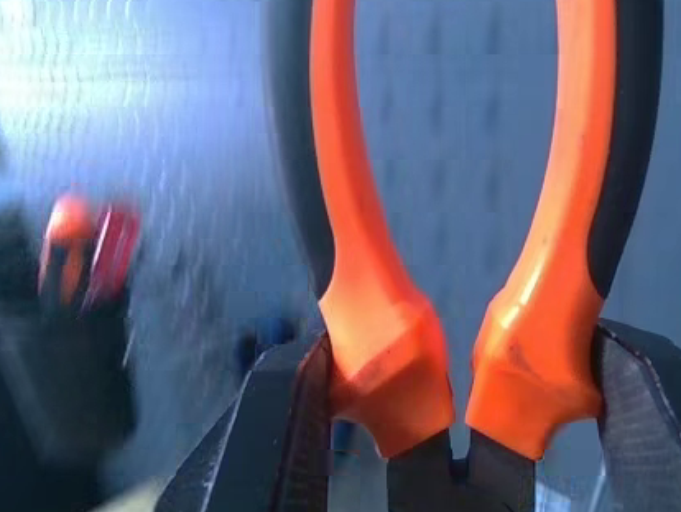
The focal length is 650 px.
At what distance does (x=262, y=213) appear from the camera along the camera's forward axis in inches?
12.08

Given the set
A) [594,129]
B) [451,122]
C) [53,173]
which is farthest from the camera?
[53,173]

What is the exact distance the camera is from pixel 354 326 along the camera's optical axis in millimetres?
88

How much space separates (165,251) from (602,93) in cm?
34.1

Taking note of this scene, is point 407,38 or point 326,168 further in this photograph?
point 407,38

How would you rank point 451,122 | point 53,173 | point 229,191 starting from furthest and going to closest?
point 53,173, point 229,191, point 451,122

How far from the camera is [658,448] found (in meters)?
0.070

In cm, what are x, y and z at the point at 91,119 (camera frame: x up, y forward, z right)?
(8.3, 41.7, -15.1)

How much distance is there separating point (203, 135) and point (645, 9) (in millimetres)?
274

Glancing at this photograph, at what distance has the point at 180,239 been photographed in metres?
0.375

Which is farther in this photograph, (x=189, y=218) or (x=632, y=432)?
(x=189, y=218)

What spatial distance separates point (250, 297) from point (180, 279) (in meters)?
0.070

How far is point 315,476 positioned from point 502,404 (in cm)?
2.7

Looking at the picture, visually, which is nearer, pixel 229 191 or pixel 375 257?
pixel 375 257

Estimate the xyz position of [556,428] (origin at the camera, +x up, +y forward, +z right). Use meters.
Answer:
(-0.024, 0.087, 0.030)

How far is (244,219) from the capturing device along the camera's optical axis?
320 millimetres

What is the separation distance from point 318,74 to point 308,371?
1.46 inches

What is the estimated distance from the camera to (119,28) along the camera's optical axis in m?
0.361

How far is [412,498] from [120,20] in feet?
1.102

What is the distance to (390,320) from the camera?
8.7 cm

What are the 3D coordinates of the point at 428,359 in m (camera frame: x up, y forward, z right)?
(-0.014, 0.087, 0.012)

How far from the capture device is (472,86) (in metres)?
0.202

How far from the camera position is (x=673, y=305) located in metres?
0.180
